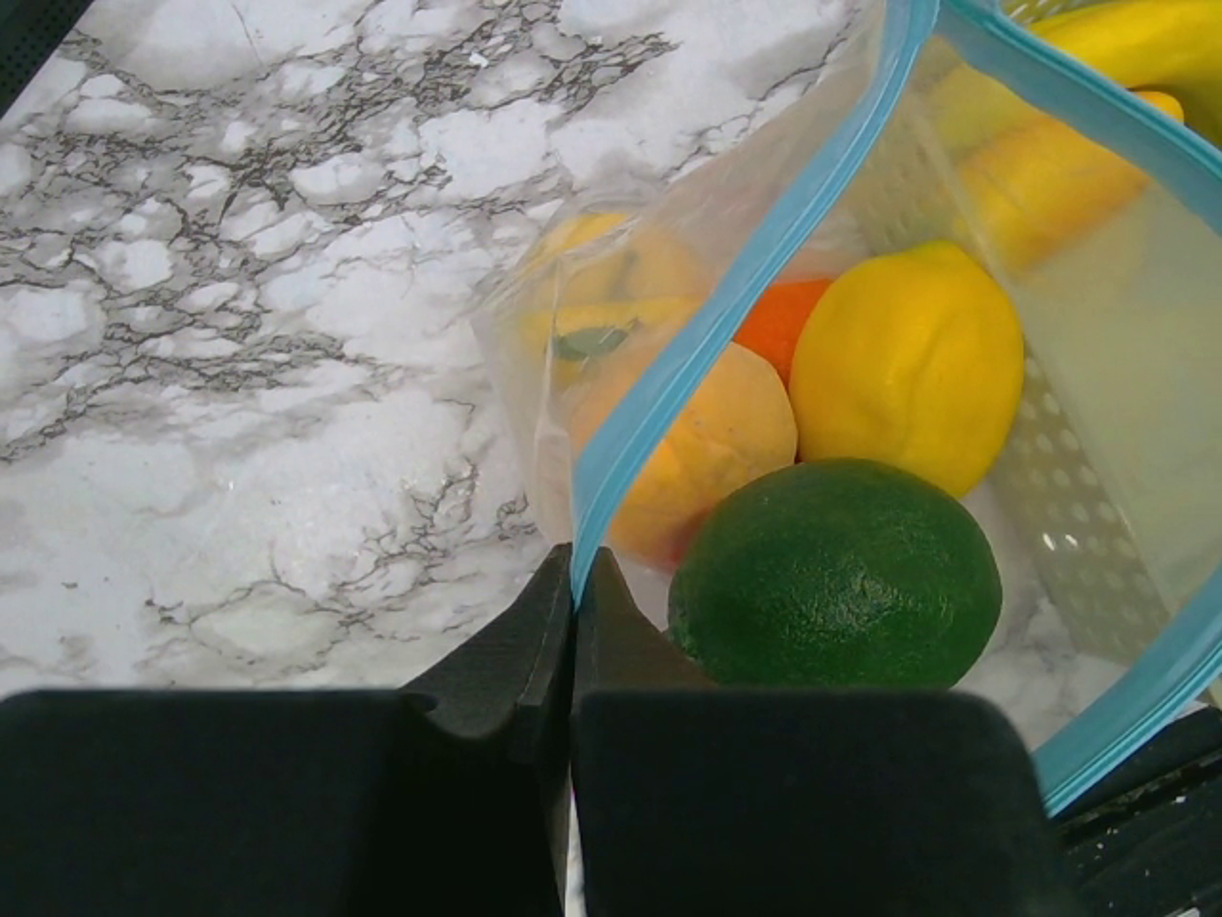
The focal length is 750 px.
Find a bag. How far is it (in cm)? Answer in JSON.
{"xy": [1100, 497], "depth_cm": 27.1}
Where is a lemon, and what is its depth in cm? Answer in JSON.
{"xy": [905, 381], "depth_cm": 20.6}
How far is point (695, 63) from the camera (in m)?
0.35
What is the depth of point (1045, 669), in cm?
33.9
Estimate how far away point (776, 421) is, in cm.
21.9
